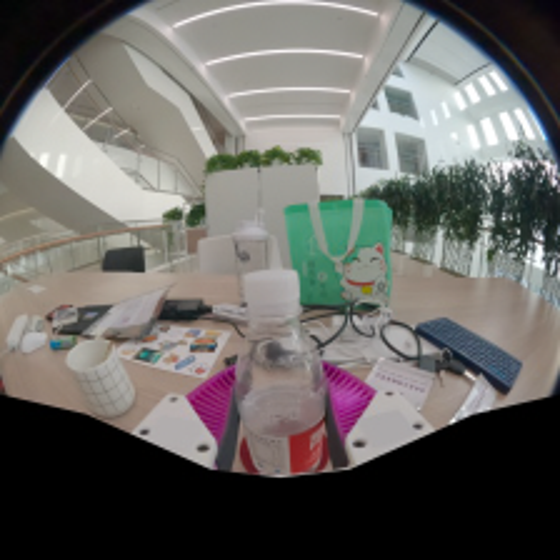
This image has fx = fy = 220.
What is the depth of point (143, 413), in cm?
18.3
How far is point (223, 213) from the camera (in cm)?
275.7
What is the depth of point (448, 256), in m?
2.389
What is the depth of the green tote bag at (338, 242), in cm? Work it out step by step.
Actual size ≈ 22.8 cm
Opposite edges: (338, 203), (338, 303)
Size in the image = 303 - 203 = 100 px
Depth = focal length · actual size / size in the image = 220 · 22.8 / 100 = 50.2 cm
